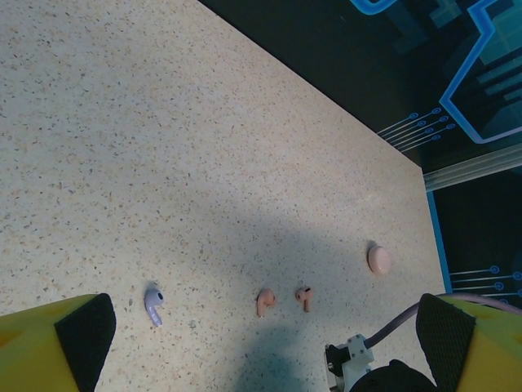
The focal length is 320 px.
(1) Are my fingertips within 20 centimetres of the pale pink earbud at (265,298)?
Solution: No
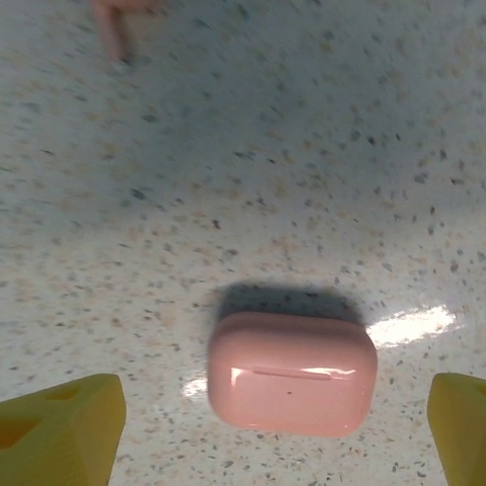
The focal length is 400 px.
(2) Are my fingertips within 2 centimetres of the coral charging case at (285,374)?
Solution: No
